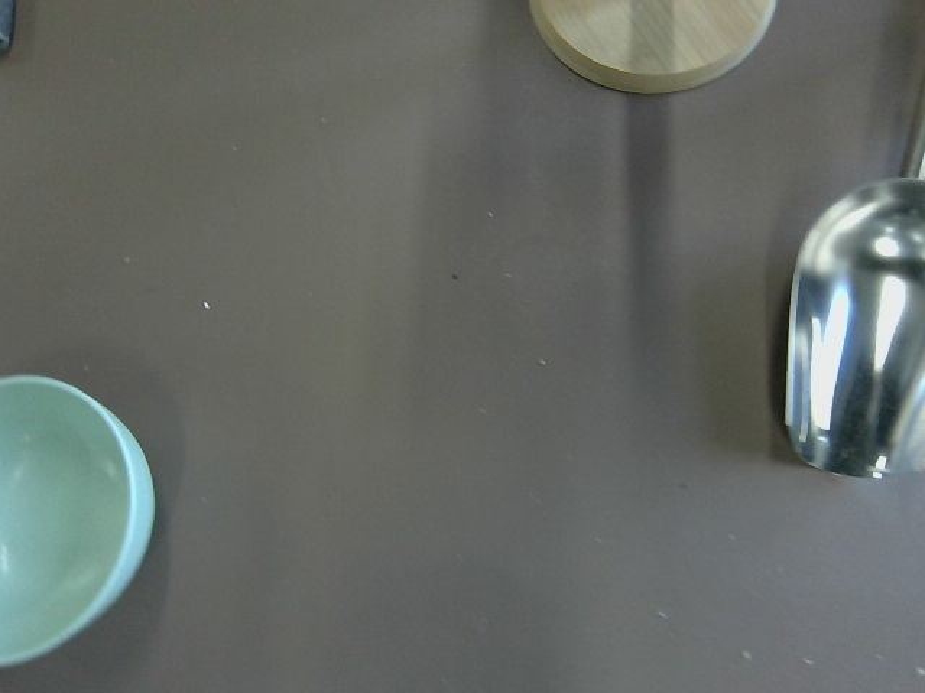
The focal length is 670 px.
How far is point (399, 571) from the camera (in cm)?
35.2
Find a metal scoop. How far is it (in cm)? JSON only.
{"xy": [856, 340], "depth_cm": 33.8}
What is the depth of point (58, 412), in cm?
36.1
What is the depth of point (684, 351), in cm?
36.5
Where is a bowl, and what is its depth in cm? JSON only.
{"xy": [75, 477], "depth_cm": 37.9}
